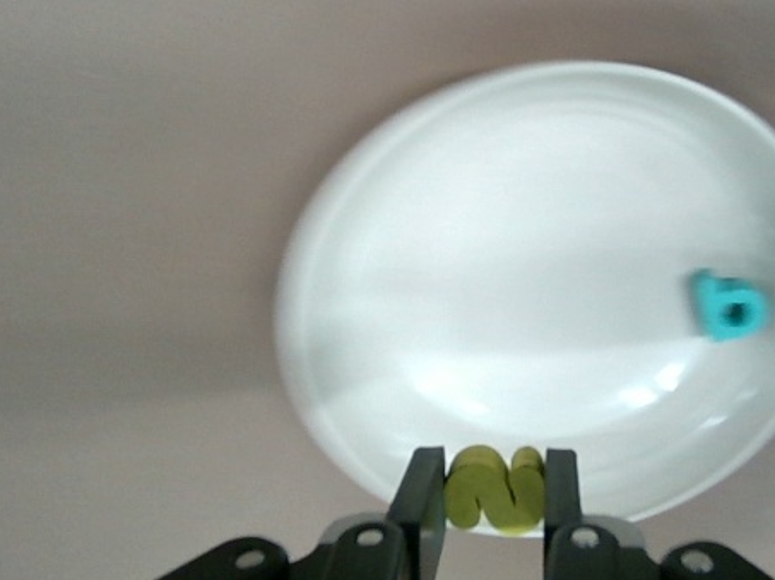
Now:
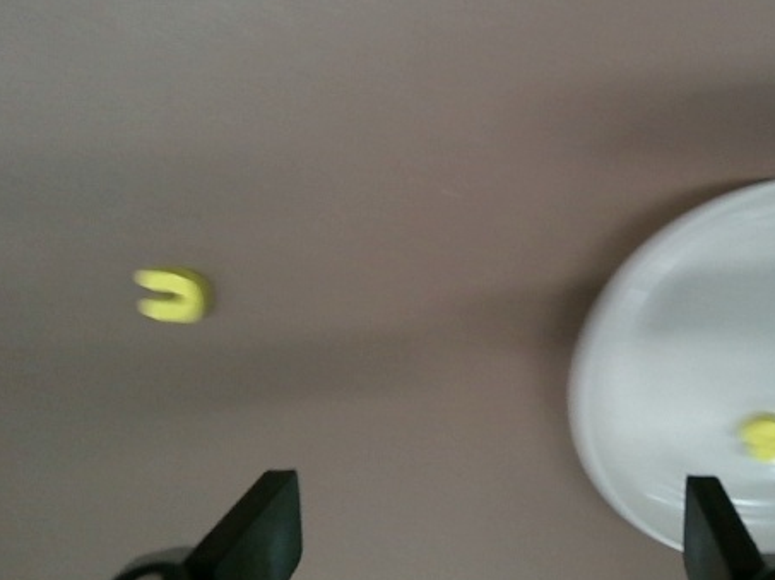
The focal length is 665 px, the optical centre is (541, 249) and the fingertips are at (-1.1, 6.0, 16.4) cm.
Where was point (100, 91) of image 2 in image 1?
out of view
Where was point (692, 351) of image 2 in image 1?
[450, 291]
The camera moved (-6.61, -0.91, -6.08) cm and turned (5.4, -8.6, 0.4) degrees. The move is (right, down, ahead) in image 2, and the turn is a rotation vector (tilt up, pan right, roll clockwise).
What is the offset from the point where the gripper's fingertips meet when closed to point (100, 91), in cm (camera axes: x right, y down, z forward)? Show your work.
Same point in image 1: out of view, so can't triangulate
Depth ≈ 27.2 cm
Right of the camera ≈ -18.3 cm
Down from the camera ≈ -6.5 cm
From the fingertips = (right, down, depth) - fingertips = (-18.3, -6.5, 27.2) - (-1.1, 6.0, 16.4) = (-17.2, -12.5, 10.8) cm
Between the fingers? no
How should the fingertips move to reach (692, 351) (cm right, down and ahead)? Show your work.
Same point in image 1: (450, 291)
Lens distortion: small
Corrected for the turn = (450, 291) rotated by (-5.4, 8.6, -0.4) degrees = (551, 354)
Disparity in x = 551 - 692 = -141 px
Pixels from centre = 551 - 541 = 10 px
Depth = (focal length × move right - pixels from centre × move ahead) / disparity = (665 × (-6.61) - 10 × (-6.08)) / (-141) = (-4395.65 - (-60.8)) / (-141) = -4334.85 / (-141) = 30.7 cm
Right of the camera = (x - centre x) × depth / focal length = (692 - 541) × 30.7 / 665 = 7.0 cm
Down from the camera = (y - centre y) × depth / focal length = (351 - 249) × 30.7 / 665 = 4.7 cm
From the fingertips = (right, down, depth) - fingertips = (7.0, 4.7, 30.7) - (-1.1, 6.0, 16.4) = (8.1, -1.3, 14.3) cm
Between the fingers? no
